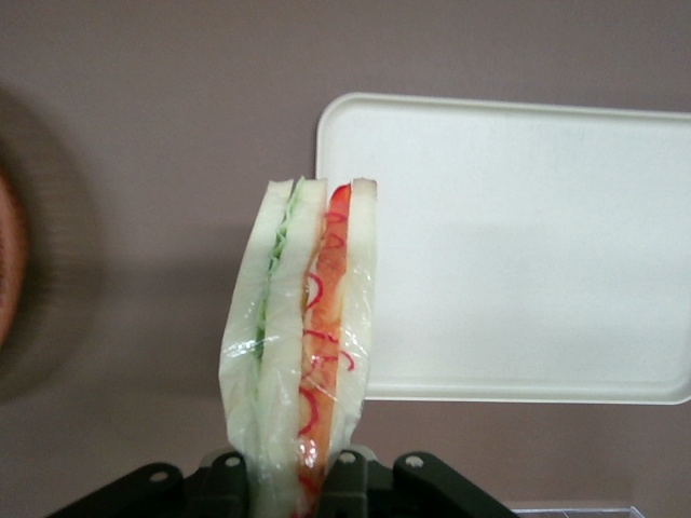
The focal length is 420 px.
the depth at the point at (x=95, y=319) in m? Round it. Tell me briefly.
Answer:
About 0.37m.
Depth of the point at (x=363, y=73) from the viewer in m? Round it. Tell me briefly.
Answer:
Its depth is about 0.35m.
I need to know: is the point at (x=214, y=176) over 0.7m from the camera?
Answer:
No.
How far is the point at (x=363, y=73) from the point at (x=95, y=319) in m? Round it. Tell me briefly.
Answer:
Roughly 0.32m in a straight line.
The point at (x=69, y=172) closer than the point at (x=361, y=404)?
Answer:
No.
Estimate the distance from the camera to the point at (x=357, y=168). (Unit: m) Round it. Tell me briefly.
Answer:
It's about 0.36m away.
What's the range from the camera to the point at (x=265, y=33) in m? Round it. Tell me briefly.
Answer:
Looks like 0.35m.
